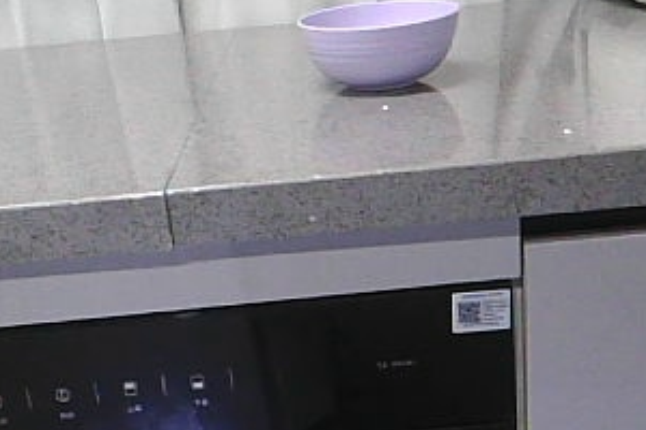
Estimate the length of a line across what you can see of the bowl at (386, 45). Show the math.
Physical span ≈ 11.3 cm
Endpoints: (306, 45), (448, 45)
Span in the image = 448 − 306 = 142 px
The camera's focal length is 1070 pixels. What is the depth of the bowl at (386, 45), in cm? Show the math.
Depth = focal length × physical span ÷ span in the image = 1070 × 11.3 ÷ 142 = 85.1 cm
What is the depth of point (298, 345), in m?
0.735
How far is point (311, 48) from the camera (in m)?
0.868
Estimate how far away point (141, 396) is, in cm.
74.9
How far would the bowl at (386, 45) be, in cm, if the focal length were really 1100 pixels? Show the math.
Depth = focal length × physical span ÷ span in the image = 1100 × 11.3 ÷ 142 = 87.5 cm
